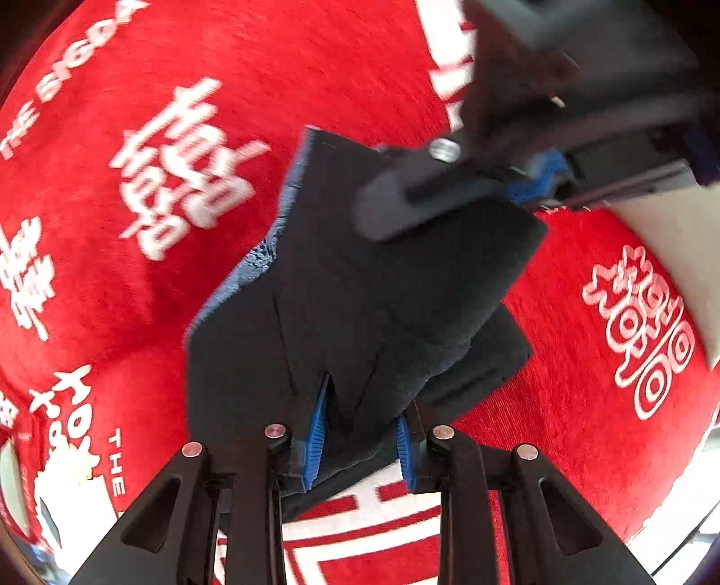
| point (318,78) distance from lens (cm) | 17 |
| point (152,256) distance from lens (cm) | 24 |
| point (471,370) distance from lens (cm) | 15 |
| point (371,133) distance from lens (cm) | 22 |
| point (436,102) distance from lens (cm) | 21 |
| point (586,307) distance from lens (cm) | 21 |
